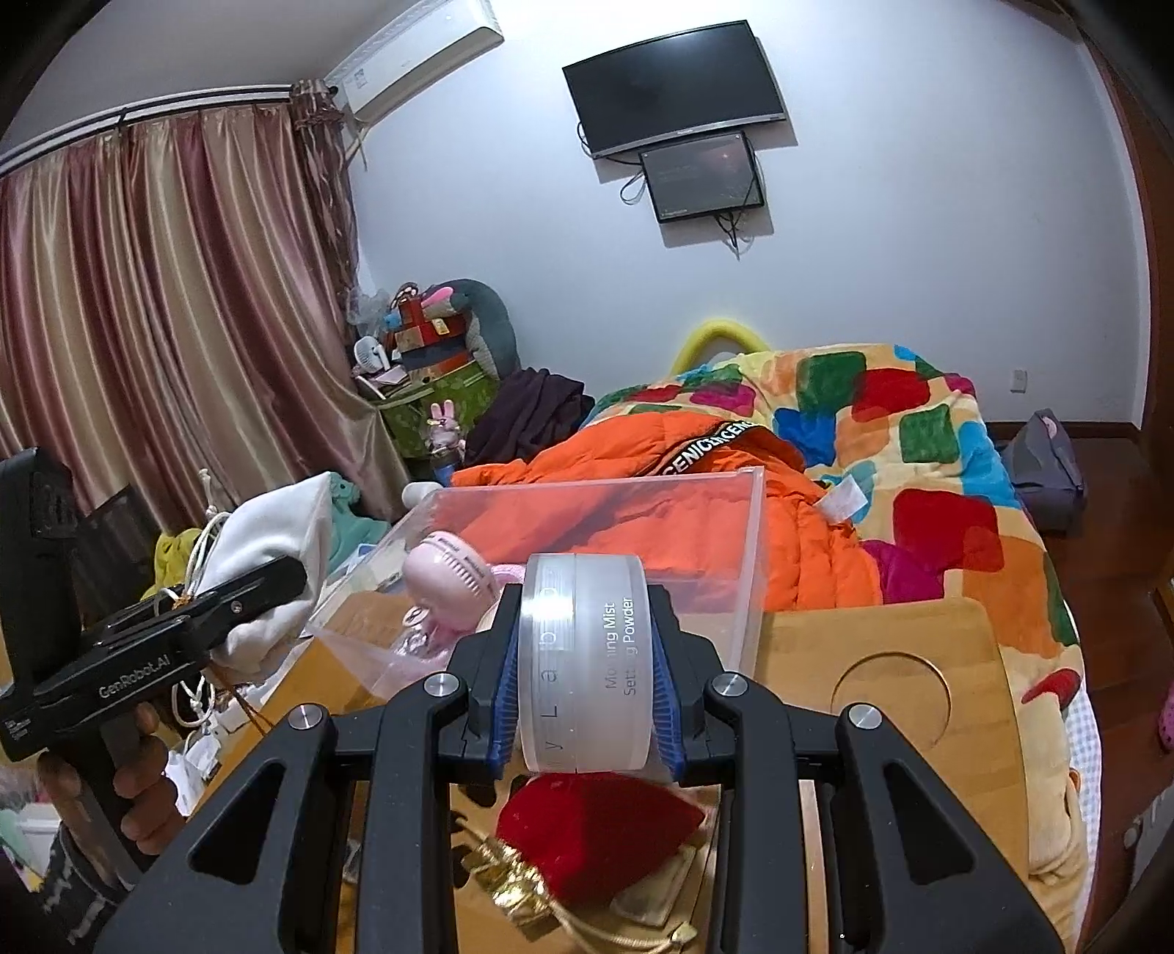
Give me the range from the camera to the pink fan near [447, 572]. Use millimeters. -> 245
In the real world, how wide is the pink fan near [447, 572] in millimeters? -> 56
Can you tell me whether the powder jar near [583, 661] or the red pouch near [588, 836] is closer to the camera? -> powder jar
